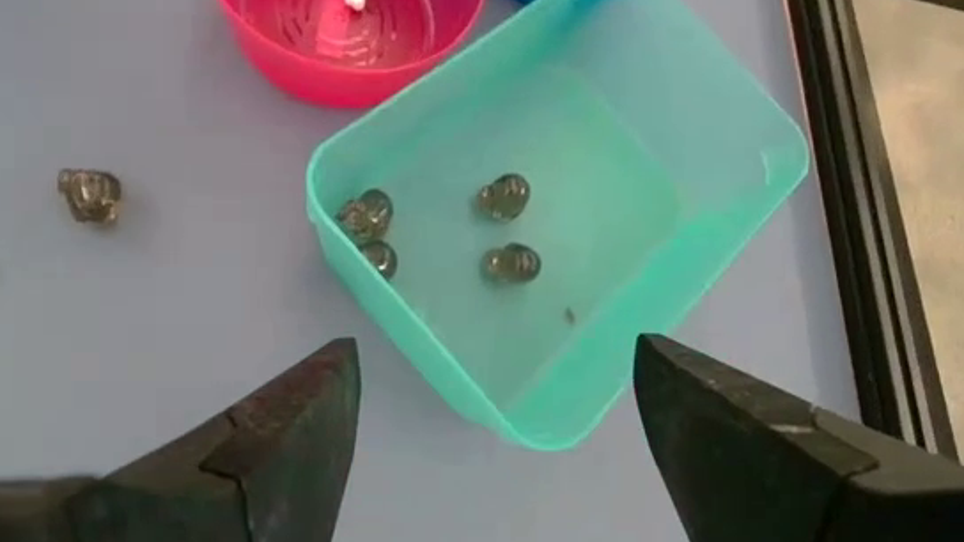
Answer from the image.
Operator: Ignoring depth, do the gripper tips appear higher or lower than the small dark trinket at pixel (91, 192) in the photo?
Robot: lower
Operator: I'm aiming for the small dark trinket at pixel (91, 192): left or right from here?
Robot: left
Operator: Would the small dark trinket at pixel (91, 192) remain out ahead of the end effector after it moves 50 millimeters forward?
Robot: yep
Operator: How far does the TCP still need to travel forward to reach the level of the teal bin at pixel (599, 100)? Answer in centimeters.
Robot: 21.8 centimeters
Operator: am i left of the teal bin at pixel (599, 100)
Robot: yep
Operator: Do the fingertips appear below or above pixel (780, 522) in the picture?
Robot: above
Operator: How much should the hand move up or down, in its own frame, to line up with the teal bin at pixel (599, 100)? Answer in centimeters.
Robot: up 3.5 centimeters
